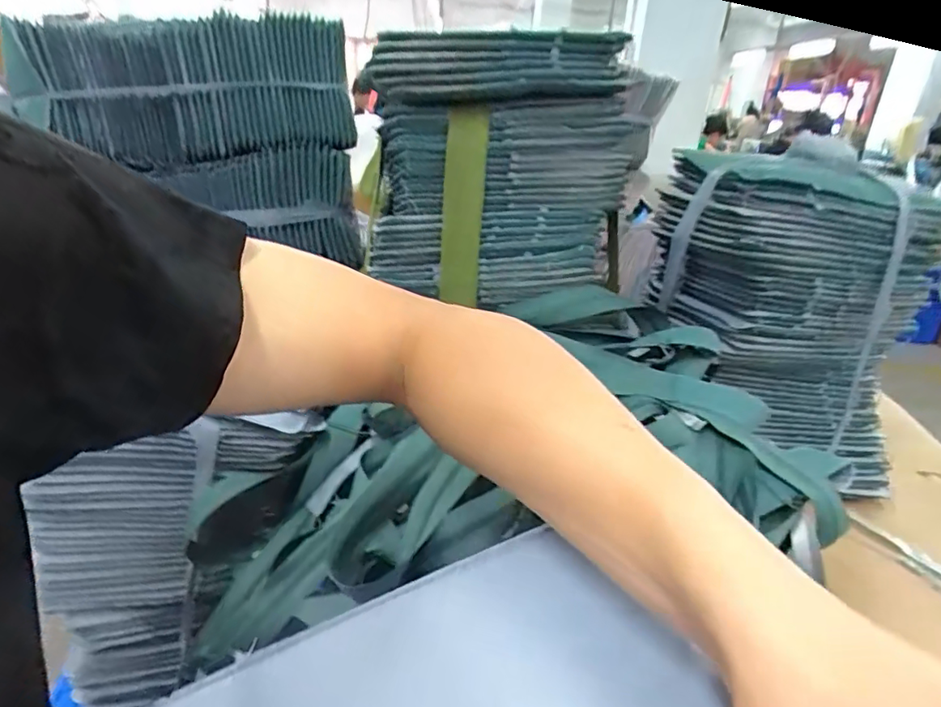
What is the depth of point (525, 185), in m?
0.602
